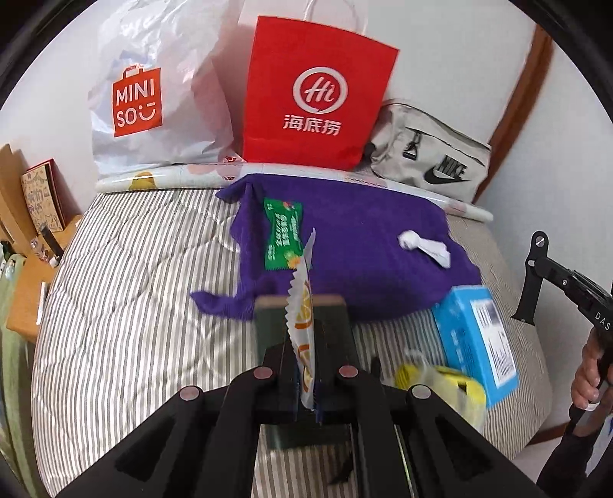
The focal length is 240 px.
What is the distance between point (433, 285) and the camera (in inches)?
12.09

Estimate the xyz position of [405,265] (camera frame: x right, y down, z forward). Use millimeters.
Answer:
(147, -1, 317)

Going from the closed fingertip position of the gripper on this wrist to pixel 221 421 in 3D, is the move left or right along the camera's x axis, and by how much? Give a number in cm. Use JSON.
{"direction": "left", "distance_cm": 2.2}

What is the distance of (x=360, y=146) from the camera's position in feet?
1.29

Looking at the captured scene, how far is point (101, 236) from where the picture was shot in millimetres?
243

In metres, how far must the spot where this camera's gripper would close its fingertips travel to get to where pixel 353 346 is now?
0.07

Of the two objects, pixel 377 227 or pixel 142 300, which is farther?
pixel 377 227

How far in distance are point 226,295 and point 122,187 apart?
26.2 centimetres

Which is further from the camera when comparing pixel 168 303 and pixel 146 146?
pixel 146 146

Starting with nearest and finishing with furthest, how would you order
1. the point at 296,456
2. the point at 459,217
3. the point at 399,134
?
the point at 296,456
the point at 399,134
the point at 459,217

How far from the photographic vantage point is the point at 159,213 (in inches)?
11.33

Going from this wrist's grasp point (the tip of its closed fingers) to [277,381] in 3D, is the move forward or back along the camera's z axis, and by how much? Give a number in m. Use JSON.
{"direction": "back", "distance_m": 0.058}

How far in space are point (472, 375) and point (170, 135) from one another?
0.50m

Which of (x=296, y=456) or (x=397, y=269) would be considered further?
(x=397, y=269)

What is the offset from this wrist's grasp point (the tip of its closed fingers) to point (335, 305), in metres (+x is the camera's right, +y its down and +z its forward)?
(0.028, -0.002, 0.064)

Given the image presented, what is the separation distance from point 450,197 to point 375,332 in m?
0.39

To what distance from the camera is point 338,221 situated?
0.34 meters

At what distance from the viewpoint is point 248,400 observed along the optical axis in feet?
0.20

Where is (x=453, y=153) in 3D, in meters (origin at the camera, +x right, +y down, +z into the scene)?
(0.325, -0.242, 0.386)

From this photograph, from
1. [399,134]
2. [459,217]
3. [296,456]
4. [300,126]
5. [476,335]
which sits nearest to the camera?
[296,456]

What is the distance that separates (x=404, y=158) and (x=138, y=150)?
0.47m

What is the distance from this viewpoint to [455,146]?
383 millimetres

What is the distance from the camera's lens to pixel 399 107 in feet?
1.15

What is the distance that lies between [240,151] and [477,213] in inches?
22.46

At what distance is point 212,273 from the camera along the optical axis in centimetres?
25.7

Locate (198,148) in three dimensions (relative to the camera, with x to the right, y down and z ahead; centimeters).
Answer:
(-15.8, -17.9, 29.9)

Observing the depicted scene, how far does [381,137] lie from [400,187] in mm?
113
